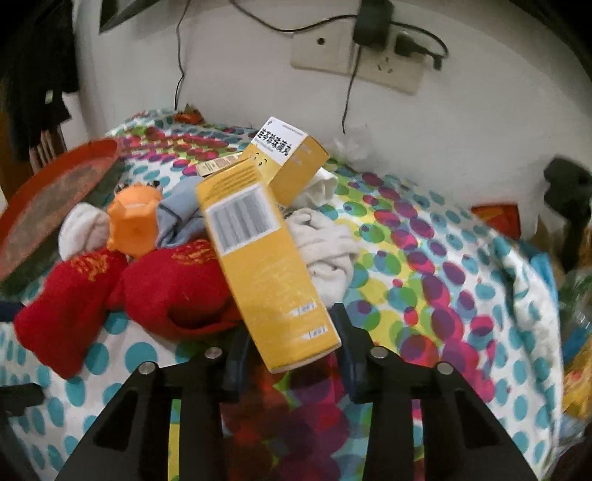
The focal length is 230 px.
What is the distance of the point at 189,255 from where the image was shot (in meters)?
0.11

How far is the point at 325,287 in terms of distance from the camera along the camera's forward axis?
13.0 centimetres

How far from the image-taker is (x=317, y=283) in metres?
0.13

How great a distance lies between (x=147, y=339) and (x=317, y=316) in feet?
0.37

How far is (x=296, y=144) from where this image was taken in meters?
0.13

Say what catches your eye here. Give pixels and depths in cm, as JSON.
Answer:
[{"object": "yellow box", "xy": [265, 266], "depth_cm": 8.4}]

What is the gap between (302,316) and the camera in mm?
81

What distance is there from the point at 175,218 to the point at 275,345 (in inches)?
3.74

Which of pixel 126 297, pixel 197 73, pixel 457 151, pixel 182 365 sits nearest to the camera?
pixel 182 365

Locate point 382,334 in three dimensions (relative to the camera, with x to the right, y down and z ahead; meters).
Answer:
(0.056, 0.054, 0.133)

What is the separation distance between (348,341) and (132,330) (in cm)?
13.4

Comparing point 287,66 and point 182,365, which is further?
point 287,66

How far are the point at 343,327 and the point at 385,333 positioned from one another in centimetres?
5.8

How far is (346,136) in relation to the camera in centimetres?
26.3

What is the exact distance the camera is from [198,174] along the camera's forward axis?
0.19 m

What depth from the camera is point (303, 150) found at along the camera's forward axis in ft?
0.44

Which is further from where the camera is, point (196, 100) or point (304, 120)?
point (196, 100)

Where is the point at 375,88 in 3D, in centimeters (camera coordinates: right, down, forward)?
(9.9, -20.1, 21.6)
